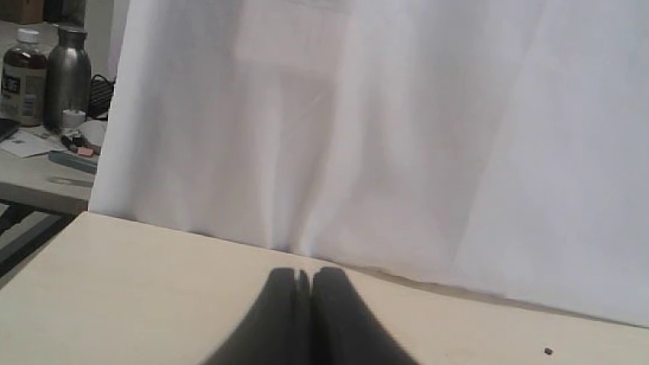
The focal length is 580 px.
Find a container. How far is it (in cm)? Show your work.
Location: (25, 64)
Endpoints: (20, 123), (28, 29)
Size in pixels = √((28 − 20)² + (123 − 29)²) = 94 px
True size ≈ 16.5 cm
Depth = focal length × true size / size in pixels = 580 × 16.5 / 94 = 101.8 cm
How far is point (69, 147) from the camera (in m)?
0.969
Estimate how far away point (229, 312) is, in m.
0.580
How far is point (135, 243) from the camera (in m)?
0.678
